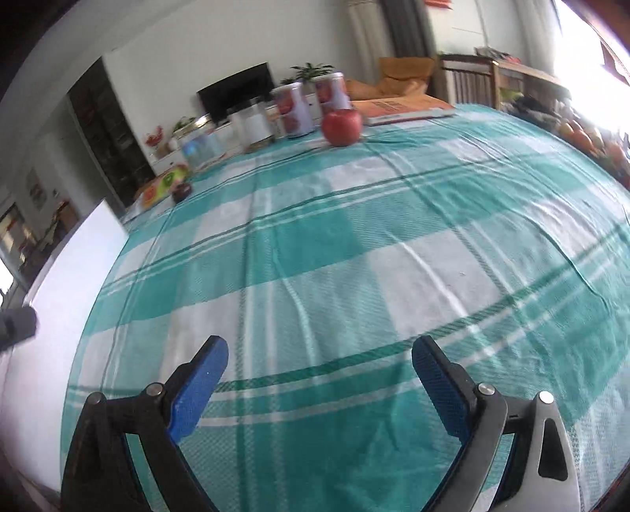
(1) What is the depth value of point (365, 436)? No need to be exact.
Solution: 10 cm.
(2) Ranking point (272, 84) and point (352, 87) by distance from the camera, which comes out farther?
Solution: Point (272, 84).
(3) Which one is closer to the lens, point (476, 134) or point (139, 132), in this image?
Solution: Point (476, 134).
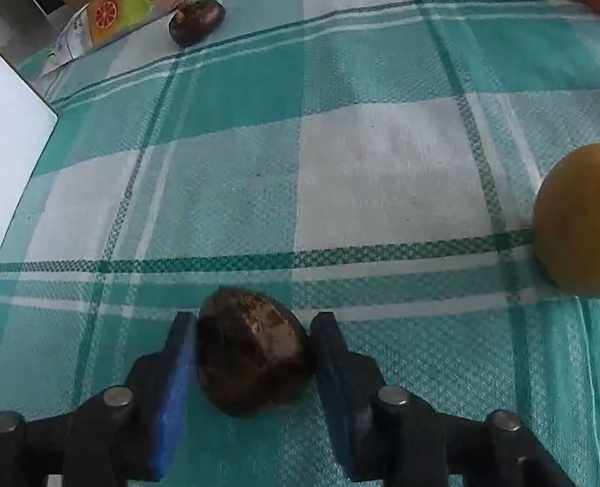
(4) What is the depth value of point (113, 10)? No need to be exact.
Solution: 29 cm.
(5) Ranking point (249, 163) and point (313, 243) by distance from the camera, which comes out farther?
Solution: Point (249, 163).
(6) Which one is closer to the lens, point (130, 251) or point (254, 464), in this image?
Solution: Point (254, 464).
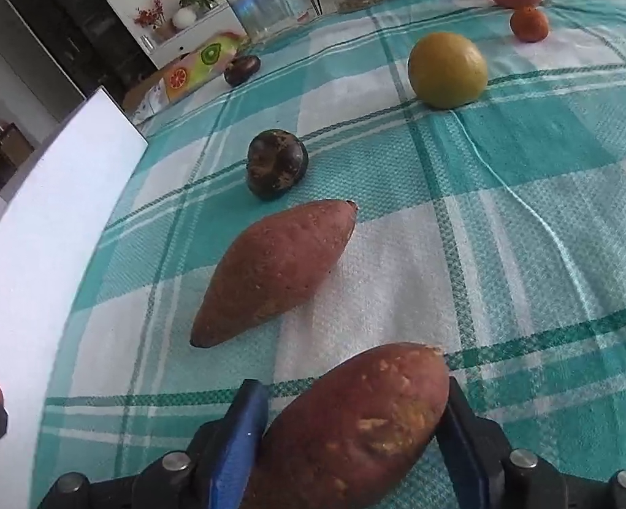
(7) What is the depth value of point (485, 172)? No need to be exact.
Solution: 17 cm.
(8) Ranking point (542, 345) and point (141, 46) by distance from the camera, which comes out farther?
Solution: Point (141, 46).
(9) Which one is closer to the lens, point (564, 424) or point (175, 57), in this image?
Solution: Point (564, 424).
